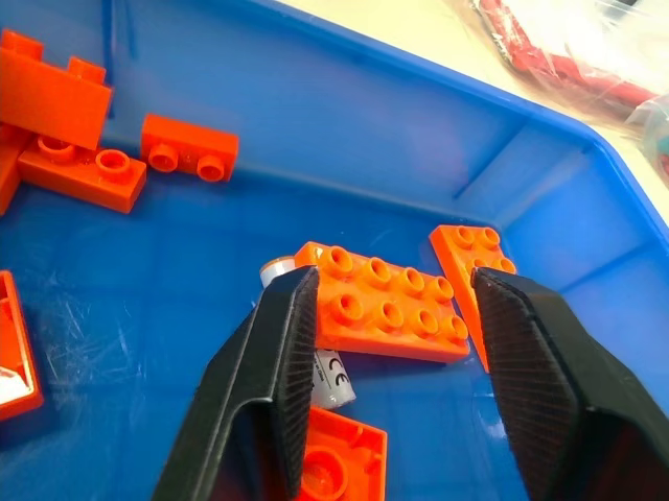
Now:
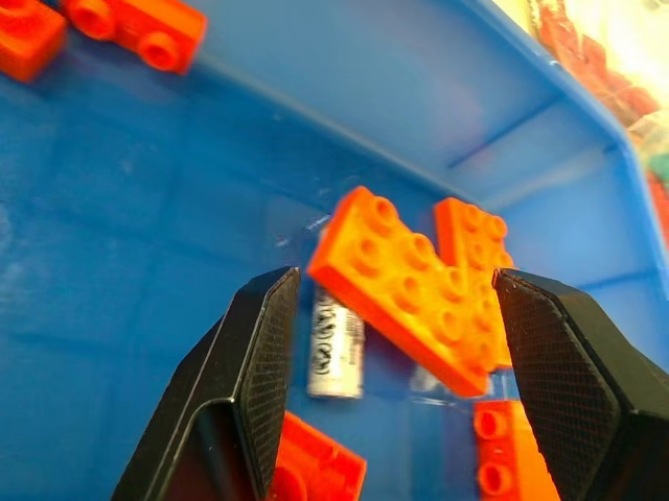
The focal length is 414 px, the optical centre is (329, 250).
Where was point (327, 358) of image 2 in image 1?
moved
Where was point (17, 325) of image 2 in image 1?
[154, 380]
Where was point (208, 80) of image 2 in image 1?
[247, 179]
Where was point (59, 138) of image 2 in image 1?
[154, 246]
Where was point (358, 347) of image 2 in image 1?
moved
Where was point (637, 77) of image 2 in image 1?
[616, 77]
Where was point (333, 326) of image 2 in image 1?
moved
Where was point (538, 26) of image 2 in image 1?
[510, 59]
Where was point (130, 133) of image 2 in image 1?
[200, 231]
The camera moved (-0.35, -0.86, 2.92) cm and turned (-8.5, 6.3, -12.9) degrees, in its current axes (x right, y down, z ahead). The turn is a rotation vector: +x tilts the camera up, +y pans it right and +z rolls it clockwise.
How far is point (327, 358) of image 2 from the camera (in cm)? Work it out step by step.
Match in image 1: it moved, so can't triangulate
Estimated depth ≈ 11.5 cm
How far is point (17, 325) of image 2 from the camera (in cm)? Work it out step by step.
Match in image 1: (154, 380)
Lens distortion: small
With the camera's turn undone = (154, 380) rotated by (8.5, -6.3, 12.9) degrees = (85, 273)
Shift in x = 85 − 17 = 68 px
Pixels from centre = 85 − 329 = -244 px
Depth = (focal length × move right − pixels from centre × move ahead) ÷ shift = (414 × (-0.35) − (-244) × 2.92) ÷ 68 = (-144.9 − (-712.48)) ÷ 68 = 567.58 ÷ 68 = 8.3 cm
